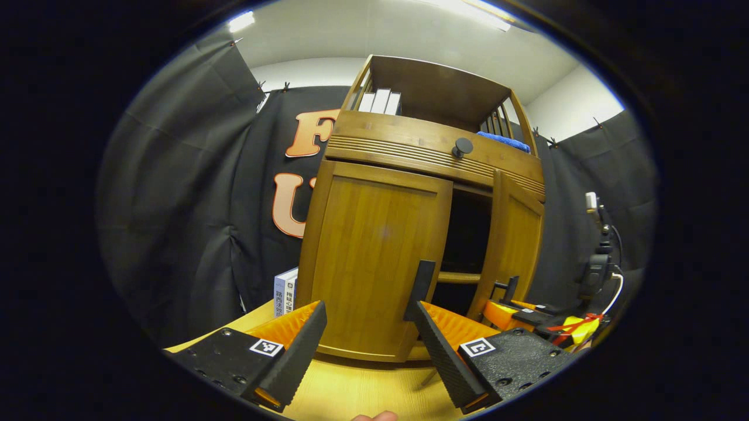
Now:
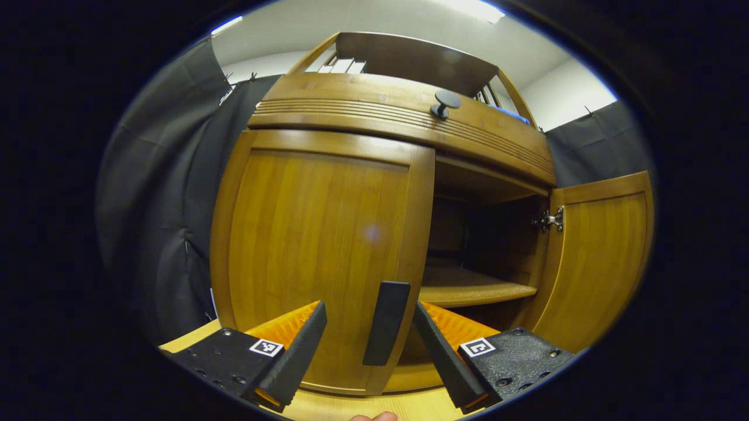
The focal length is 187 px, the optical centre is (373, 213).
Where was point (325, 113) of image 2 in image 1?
[382, 154]
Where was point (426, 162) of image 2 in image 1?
[447, 190]
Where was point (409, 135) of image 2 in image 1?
[436, 172]
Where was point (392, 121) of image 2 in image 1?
[425, 161]
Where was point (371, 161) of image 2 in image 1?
[412, 189]
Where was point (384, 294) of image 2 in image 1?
[419, 269]
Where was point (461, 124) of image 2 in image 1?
[472, 161]
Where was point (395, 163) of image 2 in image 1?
[427, 191]
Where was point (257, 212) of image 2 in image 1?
[341, 219]
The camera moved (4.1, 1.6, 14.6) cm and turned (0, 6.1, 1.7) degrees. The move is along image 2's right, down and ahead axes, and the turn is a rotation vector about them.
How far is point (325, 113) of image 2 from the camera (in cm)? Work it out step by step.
Match in image 1: (382, 154)
Lens distortion: too large to triangulate
Depth ≈ 21.1 cm
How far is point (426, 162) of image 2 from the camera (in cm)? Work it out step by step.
Match in image 1: (447, 190)
Lens distortion: too large to triangulate
Depth ≈ 21.5 cm
